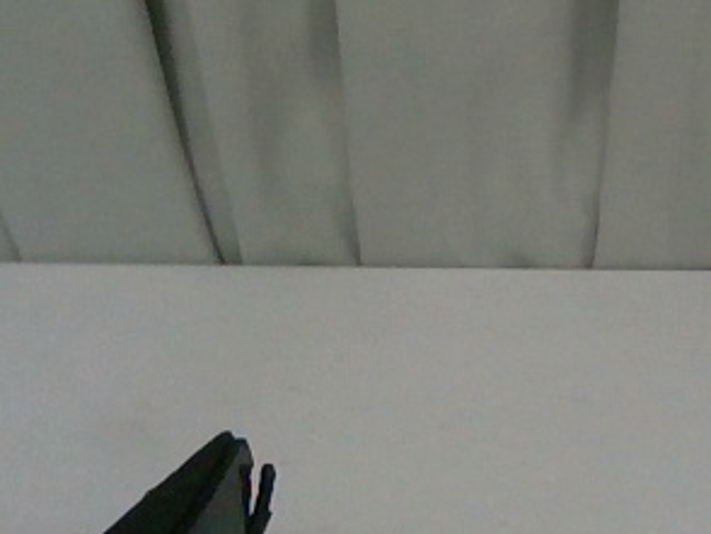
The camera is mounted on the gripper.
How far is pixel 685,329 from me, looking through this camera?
Somewhere near 522mm.

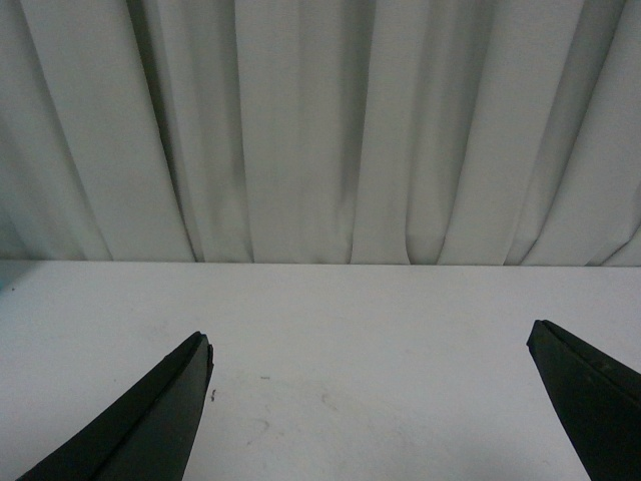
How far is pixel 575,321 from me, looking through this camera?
Somewhere near 484mm.

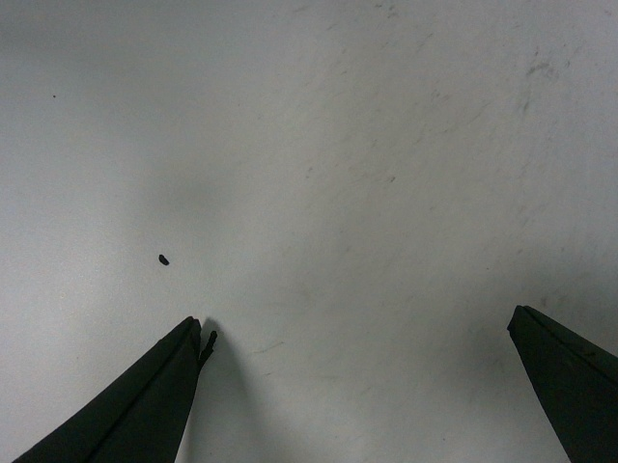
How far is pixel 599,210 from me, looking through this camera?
Somewhere near 113mm.

